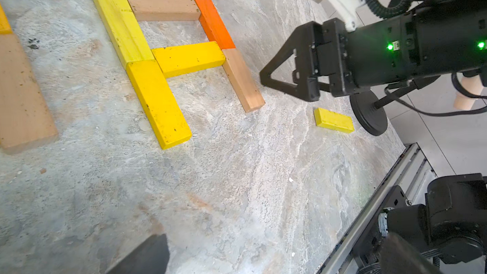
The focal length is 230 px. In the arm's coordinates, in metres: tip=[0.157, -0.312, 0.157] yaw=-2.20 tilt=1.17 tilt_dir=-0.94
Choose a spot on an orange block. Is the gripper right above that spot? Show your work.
Orange block: at (216, 32)
Going straight down, the gripper lands at: (173, 261)
Offset right in the picture ~ -0.008 m, after correcting for the viewing angle (in raw pixels, the point is right of the landing spot)
Offset up in the picture ~ 0.259 m
Picture right, in the arm's axes = (cos(yaw), sin(yaw)) = (cos(-2.20), sin(-2.20)) = (-0.589, -0.808)
Picture up, in the arm's axes = (-sin(yaw), cos(yaw)) = (0.808, -0.589)
Move = offset right * picture right + offset up * picture up = -0.008 * (-0.589, -0.808) + 0.259 * (0.808, -0.589) = (0.214, -0.146) m
New position = tip + move = (0.157, -0.312) + (0.214, -0.146) = (0.371, -0.458) m
Distance to move = sqrt(0.214**2 + (-0.146)**2) = 0.259 m
Lined up (within 0.02 m)? 0.259 >= 0.02, so no
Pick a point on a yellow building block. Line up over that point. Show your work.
Yellow building block: at (123, 29)
Going straight down, the gripper lands at: (173, 261)
Offset right in the picture ~ -0.104 m
Offset up in the picture ~ 0.195 m
Picture right, in the arm's axes = (cos(yaw), sin(yaw)) = (cos(-2.20), sin(-2.20)) = (-0.589, -0.808)
Picture up, in the arm's axes = (-sin(yaw), cos(yaw)) = (0.808, -0.589)
Move = offset right * picture right + offset up * picture up = -0.104 * (-0.589, -0.808) + 0.195 * (0.808, -0.589) = (0.219, -0.031) m
New position = tip + move = (0.157, -0.312) + (0.219, -0.031) = (0.376, -0.343) m
Distance to move = sqrt(0.219**2 + (-0.031)**2) = 0.221 m
Lined up before moving (within 0.02 m)? 0.221 >= 0.02, so no
